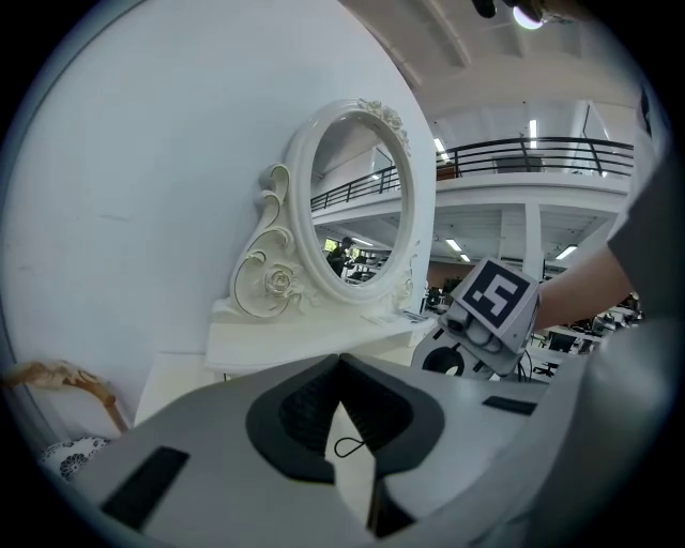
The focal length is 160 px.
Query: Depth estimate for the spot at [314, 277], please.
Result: Maybe 36.5cm.
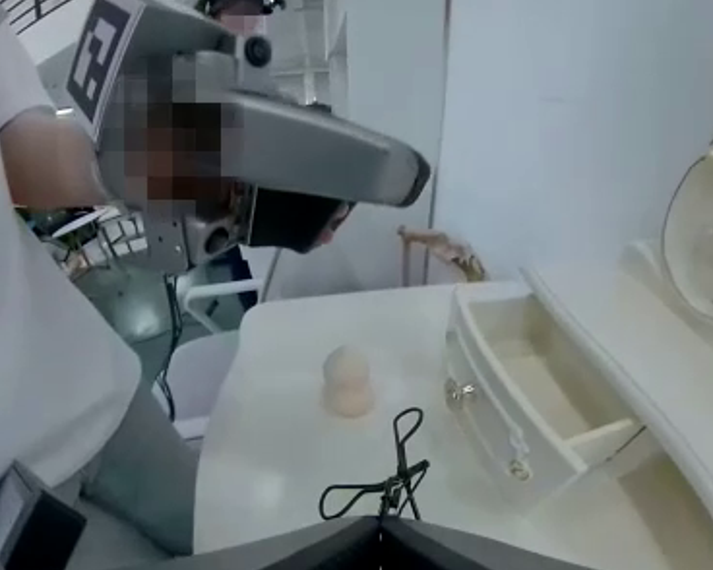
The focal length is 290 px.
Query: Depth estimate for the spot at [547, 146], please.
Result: Maybe 40.5cm.
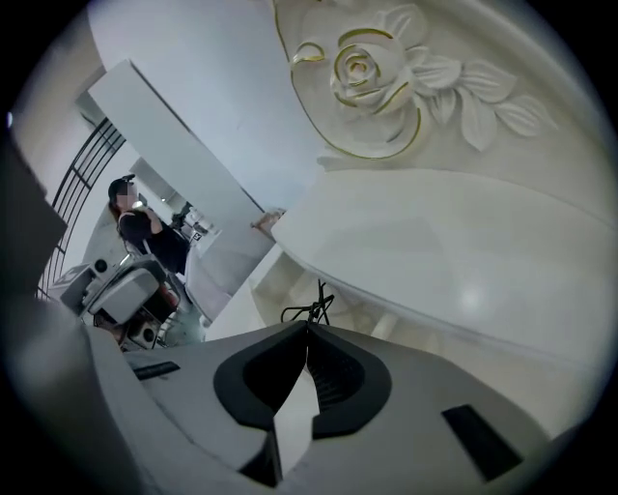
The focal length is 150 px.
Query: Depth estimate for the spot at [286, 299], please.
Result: Maybe 19.8cm.
